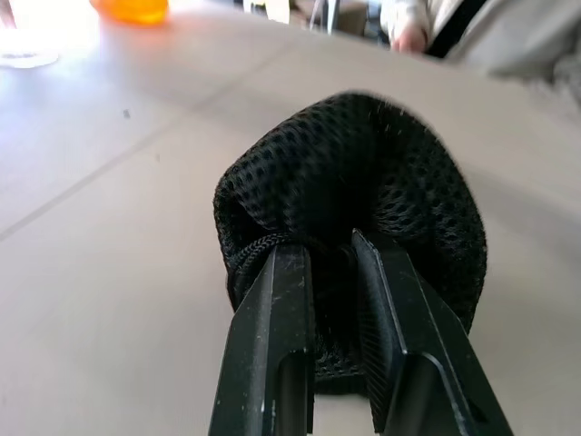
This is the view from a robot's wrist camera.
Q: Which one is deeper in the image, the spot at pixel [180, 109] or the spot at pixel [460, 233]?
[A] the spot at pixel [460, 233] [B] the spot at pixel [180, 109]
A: B
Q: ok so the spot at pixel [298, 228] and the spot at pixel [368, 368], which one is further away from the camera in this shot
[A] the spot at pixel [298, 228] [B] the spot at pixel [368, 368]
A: A
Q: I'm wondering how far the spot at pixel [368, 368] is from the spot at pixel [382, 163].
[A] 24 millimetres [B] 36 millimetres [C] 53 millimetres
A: C
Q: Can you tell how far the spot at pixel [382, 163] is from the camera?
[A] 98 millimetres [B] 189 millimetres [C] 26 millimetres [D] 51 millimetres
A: A
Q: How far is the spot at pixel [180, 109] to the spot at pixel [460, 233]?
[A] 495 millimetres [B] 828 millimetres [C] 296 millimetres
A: C
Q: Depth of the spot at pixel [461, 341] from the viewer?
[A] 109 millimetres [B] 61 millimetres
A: B
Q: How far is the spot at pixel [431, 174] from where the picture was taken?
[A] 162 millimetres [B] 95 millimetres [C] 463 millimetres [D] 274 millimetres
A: B
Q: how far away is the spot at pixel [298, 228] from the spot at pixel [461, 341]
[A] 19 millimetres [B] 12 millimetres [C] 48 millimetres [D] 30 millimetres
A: C
